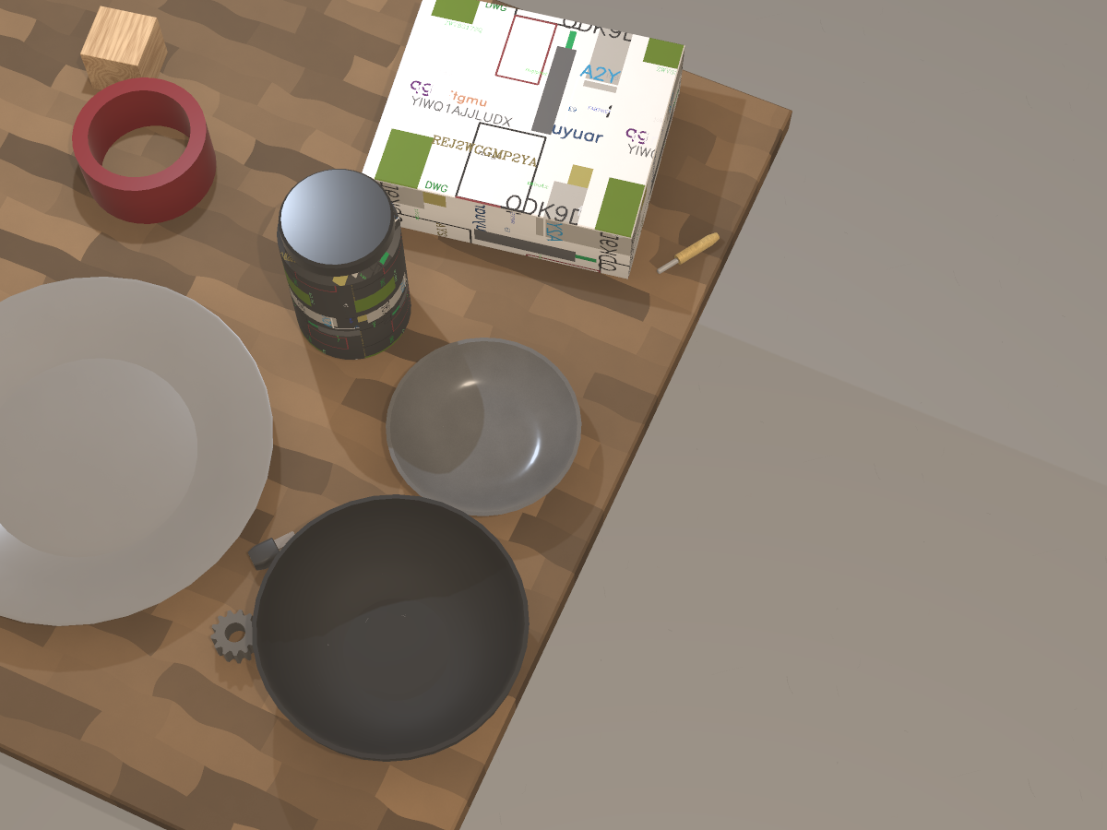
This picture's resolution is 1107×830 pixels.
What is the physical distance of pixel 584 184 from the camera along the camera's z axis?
1.36 meters

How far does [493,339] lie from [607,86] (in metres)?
0.21

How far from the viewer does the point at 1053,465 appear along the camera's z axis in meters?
2.23

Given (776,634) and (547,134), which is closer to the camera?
(547,134)

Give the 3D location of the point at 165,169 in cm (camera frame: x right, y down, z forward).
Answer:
(-28.5, -18.1, 138.3)

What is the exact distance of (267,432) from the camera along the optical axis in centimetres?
132.2

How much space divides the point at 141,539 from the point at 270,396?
13.9 cm

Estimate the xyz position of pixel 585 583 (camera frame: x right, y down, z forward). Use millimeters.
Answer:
(37, 194, 2169)

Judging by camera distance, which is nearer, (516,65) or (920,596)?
(516,65)

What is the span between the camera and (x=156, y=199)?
4.562 feet

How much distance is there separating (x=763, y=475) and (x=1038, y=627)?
1.177 feet

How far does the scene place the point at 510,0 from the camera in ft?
8.23

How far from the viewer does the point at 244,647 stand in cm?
126.3

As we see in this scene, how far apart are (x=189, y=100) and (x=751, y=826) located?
1061 mm

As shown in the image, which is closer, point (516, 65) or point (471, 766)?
point (471, 766)

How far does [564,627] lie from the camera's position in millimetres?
2147

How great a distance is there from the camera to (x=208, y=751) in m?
1.25
